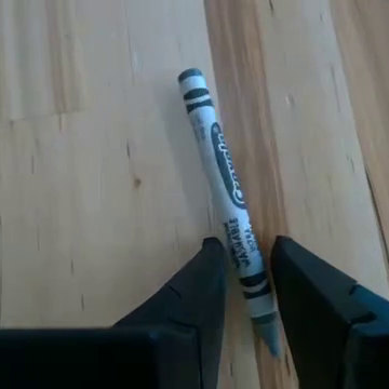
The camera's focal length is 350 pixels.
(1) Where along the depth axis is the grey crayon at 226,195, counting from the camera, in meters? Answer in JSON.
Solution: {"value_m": 0.106}
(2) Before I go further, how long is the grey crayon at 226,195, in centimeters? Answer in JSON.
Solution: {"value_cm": 9.2}
